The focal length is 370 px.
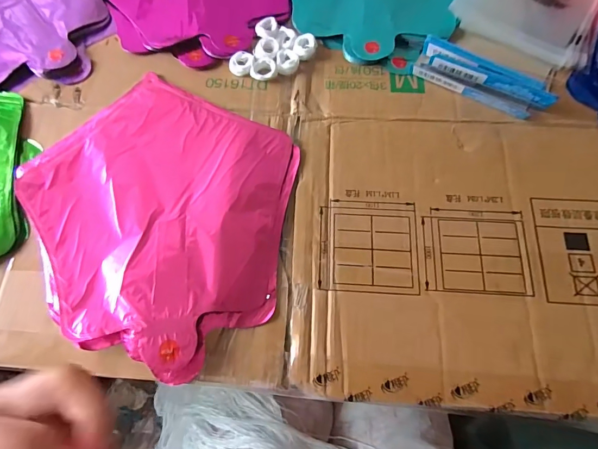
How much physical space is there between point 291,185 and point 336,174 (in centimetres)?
4.2

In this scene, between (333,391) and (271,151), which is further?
(271,151)

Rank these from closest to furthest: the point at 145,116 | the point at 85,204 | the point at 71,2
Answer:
the point at 85,204
the point at 145,116
the point at 71,2

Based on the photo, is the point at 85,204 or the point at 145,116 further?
the point at 145,116

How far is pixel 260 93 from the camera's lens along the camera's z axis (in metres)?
0.379

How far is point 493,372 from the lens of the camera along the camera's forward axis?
29.4 cm

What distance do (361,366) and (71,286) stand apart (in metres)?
0.241

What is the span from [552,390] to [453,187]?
0.562ft

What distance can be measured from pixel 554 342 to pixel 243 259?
250mm

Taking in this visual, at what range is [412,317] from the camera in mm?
306

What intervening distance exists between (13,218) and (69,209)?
5.4 centimetres

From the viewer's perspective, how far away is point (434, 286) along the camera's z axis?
314 mm

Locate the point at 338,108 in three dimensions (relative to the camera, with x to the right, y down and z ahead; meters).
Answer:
(0.038, -0.113, 0.370)

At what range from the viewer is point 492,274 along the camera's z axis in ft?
1.043

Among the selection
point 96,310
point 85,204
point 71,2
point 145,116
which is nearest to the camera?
point 96,310

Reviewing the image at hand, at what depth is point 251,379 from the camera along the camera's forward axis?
0.288 m

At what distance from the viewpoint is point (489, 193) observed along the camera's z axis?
1.122 feet

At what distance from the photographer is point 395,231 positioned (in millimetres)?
329

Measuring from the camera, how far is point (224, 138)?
348mm

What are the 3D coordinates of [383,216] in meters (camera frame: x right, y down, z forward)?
(0.072, -0.007, 0.332)

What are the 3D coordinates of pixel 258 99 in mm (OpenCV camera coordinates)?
(-42, -127, 377)

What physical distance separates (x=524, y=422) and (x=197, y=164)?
27.60 inches
